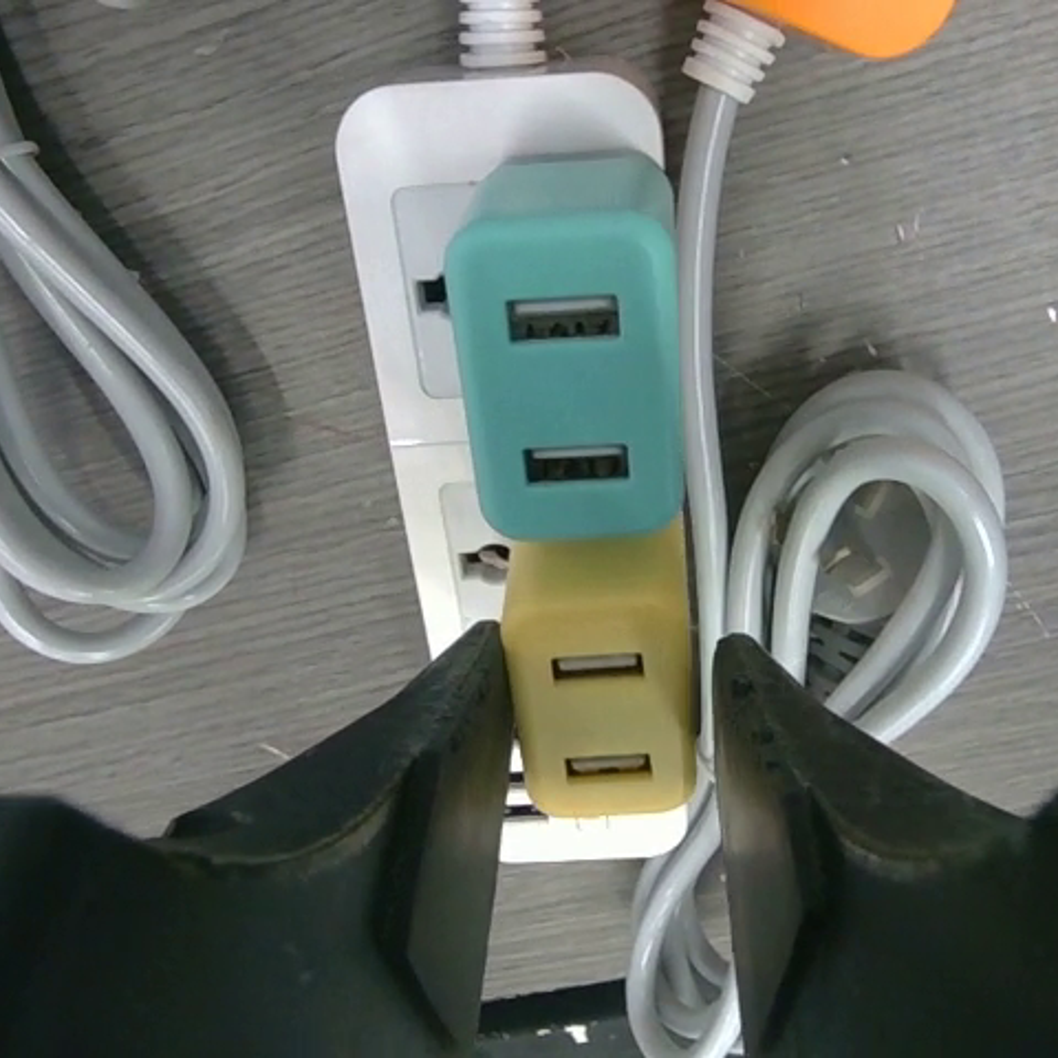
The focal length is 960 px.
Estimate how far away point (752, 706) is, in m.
0.109
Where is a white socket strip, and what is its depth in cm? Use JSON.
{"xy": [448, 122], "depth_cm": 14.1}
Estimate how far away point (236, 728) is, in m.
0.235
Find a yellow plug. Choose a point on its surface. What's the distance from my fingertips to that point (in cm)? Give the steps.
Where the fingertips would meet: at (609, 649), depth ≈ 14.9 cm
Yellow plug: at (596, 600), depth ≈ 12.4 cm
Forward = object depth - fingertip depth = 12.4 - 14.9 = -2.5 cm
Right of the fingertips ≈ -0.1 cm
Down from the fingertips ≈ -0.9 cm
Total distance = √(forward² + right² + down²) = √((-2.5)² + (-0.1)² + (-0.9)²) = 2.7 cm
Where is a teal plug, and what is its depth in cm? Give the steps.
Position in the image: (565, 254)
Edges: (457, 352), (677, 343)
Span in the image = √((677 - 457)² + (352 - 343)²) = 220 px
Actual span ≈ 2.7 cm
Distance from the camera = focal length × actual span / span in the image = 960 × 2.7 / 220 = 11.8 cm
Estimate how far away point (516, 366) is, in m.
0.116
